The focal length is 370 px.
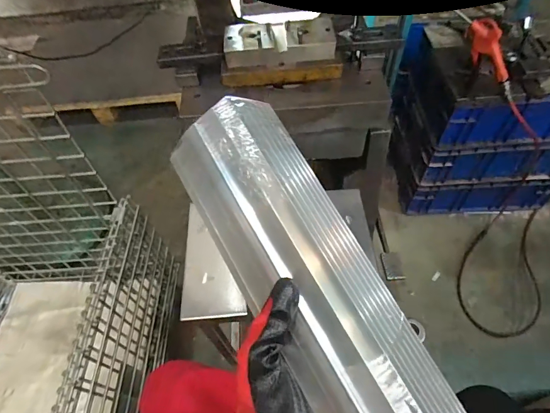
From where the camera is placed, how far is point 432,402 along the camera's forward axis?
0.845 feet

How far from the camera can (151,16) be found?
5.345ft

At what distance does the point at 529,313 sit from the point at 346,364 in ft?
3.441

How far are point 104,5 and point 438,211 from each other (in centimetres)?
163.9

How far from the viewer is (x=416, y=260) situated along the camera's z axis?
1179 millimetres

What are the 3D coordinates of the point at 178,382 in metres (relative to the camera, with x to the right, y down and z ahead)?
(-0.140, 0.254, 0.530)

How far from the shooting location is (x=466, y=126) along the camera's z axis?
3.005 ft

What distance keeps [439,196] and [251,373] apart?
3.478 ft

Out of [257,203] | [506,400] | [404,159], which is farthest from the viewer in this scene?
[404,159]

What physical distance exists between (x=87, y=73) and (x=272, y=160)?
5.045 ft

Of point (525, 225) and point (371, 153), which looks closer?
point (371, 153)

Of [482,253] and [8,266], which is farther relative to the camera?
[482,253]

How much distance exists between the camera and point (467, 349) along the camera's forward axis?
3.416ft

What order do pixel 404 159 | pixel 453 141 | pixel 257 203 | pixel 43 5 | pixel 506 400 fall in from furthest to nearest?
pixel 43 5 > pixel 404 159 > pixel 453 141 > pixel 506 400 > pixel 257 203

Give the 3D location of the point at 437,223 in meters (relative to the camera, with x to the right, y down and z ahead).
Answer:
(0.550, 0.058, 1.239)

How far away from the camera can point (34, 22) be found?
1617mm

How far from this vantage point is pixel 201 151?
0.309 metres

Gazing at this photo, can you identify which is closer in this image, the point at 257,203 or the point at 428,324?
the point at 257,203

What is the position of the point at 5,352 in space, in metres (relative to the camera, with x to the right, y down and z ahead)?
(-0.699, 0.380, 0.953)

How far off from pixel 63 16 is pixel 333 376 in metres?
1.910

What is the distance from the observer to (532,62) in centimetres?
84.4

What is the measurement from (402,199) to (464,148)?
1.005 ft

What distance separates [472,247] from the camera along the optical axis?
3.846 ft
